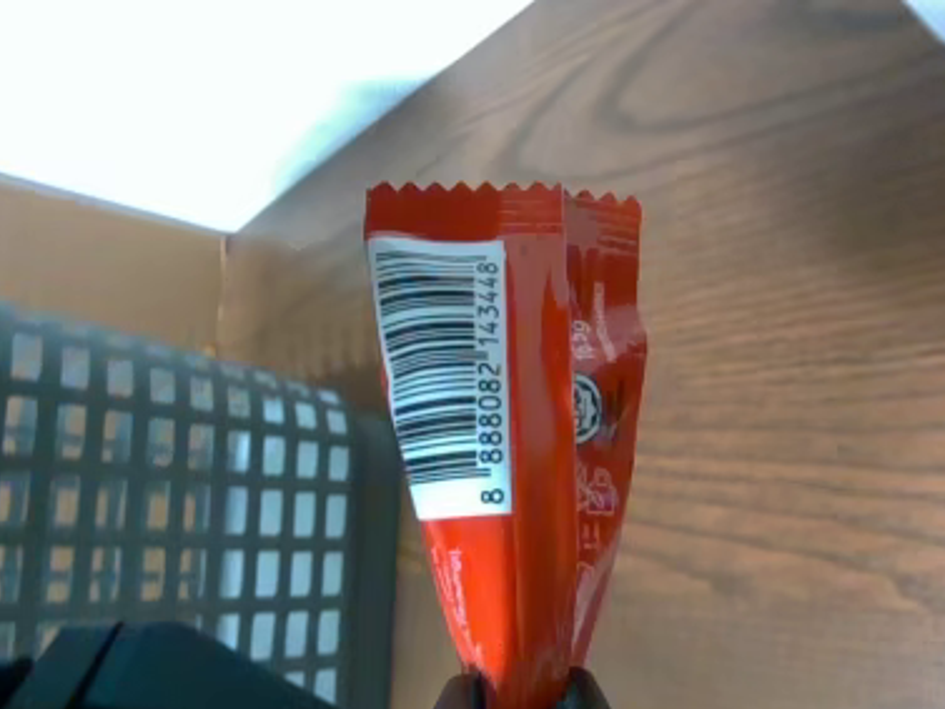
Operator: longest dimension the barcode
(Unit: mm)
Robot: roughly 30 mm
Operator: How much is the width of the barcode in mm?
Robot: roughly 13 mm
Operator: Give me the range from the camera to the packet located at (502, 261). (Unit: mm)
Robot: roughly 91 mm
Operator: Report the depth value at the barcode. (Unit: mm)
Robot: roughly 91 mm
